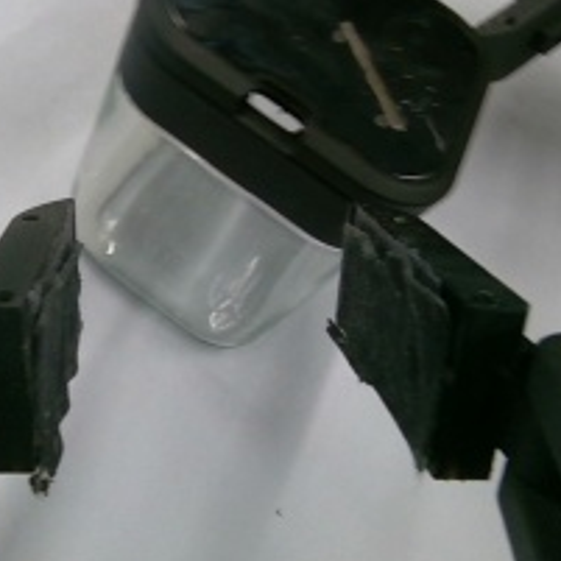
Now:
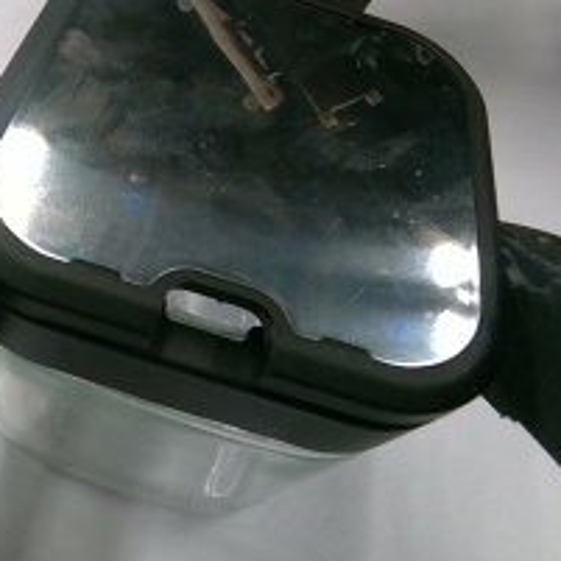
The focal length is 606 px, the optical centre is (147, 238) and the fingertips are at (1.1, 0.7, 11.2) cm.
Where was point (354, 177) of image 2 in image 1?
[389, 75]
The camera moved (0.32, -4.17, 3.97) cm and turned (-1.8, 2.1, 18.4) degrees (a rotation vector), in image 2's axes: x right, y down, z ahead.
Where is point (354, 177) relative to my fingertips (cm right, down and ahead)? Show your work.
In image 1: (389, 75)
Lens distortion: small
Without the rotation = (389, 75) rotated by (1.8, -2.1, -18.4) degrees = (300, -8)
Shift in y = -8 - 177 = -185 px
Pixels from centre = -8 - 238 = -246 px
Depth = (focal length * move down - pixels from centre * move ahead) / shift = (606 * (-4.17) - (-246) * 3.97) / (-185) = (-2527.02 - (-976.62)) / (-185) = -1550.4 / (-185) = 8.4 cm
Right of the camera = (x - centre x) * depth / focal length = (354 - 147) * 8.4 / 606 = 2.9 cm
Down from the camera = (y - centre y) * depth / focal length = (177 - 238) * 8.4 / 606 = -0.8 cm
Offset = (right, down, depth) - fingertips = (2.9, -0.8, 8.4) - (1.1, 0.7, 11.2) = (1.8, -1.5, -2.8) cm
If I closed now, would that point be between the fingertips? no
